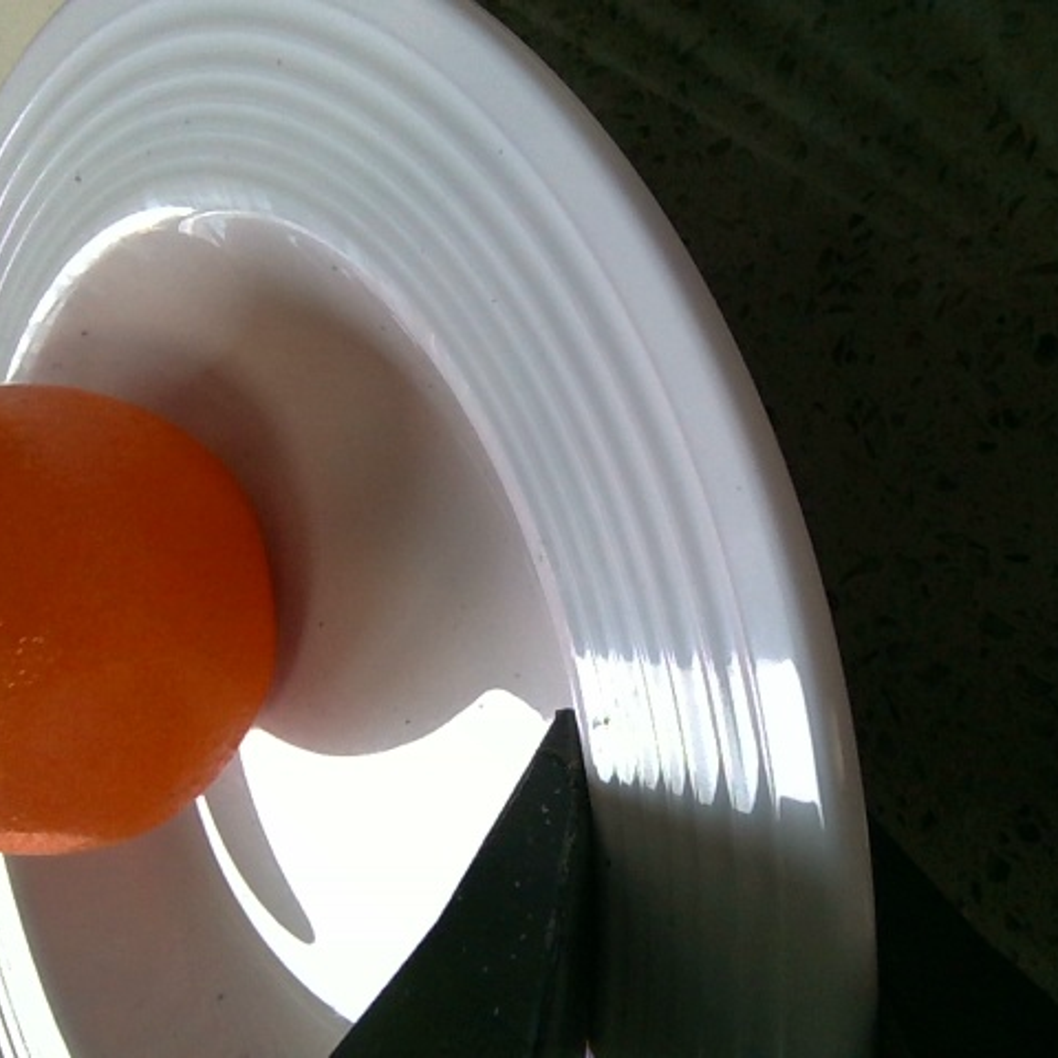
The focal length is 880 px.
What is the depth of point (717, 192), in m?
0.104
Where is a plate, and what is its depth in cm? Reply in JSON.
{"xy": [333, 232], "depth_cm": 9.4}
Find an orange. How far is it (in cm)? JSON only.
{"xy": [93, 627], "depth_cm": 11.3}
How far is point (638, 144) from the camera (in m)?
0.108
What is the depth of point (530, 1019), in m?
0.060
